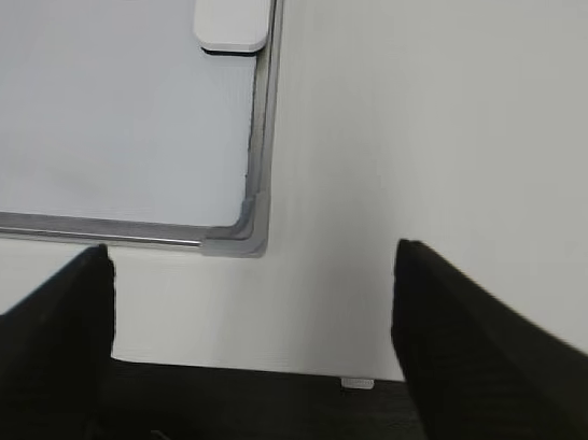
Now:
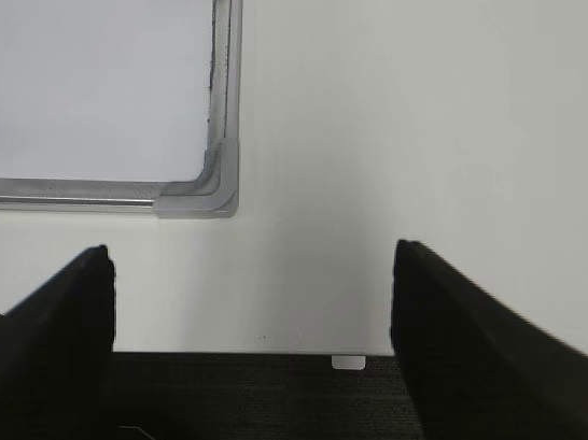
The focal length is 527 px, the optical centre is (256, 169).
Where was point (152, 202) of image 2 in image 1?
[198, 243]
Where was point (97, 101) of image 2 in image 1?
[156, 156]
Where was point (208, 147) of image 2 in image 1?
[245, 199]
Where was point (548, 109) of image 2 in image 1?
[531, 179]
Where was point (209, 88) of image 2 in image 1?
[247, 149]
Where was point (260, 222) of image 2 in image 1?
[284, 263]
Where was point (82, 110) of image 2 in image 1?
[144, 162]
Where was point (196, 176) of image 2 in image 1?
[234, 223]
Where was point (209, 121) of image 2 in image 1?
[247, 177]
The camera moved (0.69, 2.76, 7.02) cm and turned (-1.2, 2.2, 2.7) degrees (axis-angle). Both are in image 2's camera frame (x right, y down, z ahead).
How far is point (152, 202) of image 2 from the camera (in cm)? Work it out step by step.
Match in image 1: (198, 243)
Lens distortion: small
With the camera's turn undone = (198, 243) rotated by (1.2, -2.2, -2.7) degrees = (181, 235)
Shift in y = 235 − 202 = 33 px
Pixels from centre = 235 − 169 = 66 px
Depth = (focal length × move down − pixels from centre × move ahead) ÷ shift = (527 × 2.76 − 66 × 7.02) ÷ 33 = (1454.52 − 463.32) ÷ 33 = 991.2 ÷ 33 = 30.0 cm
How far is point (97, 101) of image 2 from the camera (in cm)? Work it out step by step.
Match in image 1: (156, 156)
Lens distortion: small
With the camera's turn undone = (156, 156) rotated by (1.2, -2.2, -2.7) degrees = (134, 150)
Shift in y = 150 − 101 = 49 px
Pixels from centre = 150 − 169 = -19 px
Depth = (focal length × move down − pixels from centre × move ahead) ÷ shift = (527 × 2.76 − (-19) × 7.02) ÷ 49 = (1454.52 − (-133.38)) ÷ 49 = 1587.9 ÷ 49 = 32.4 cm
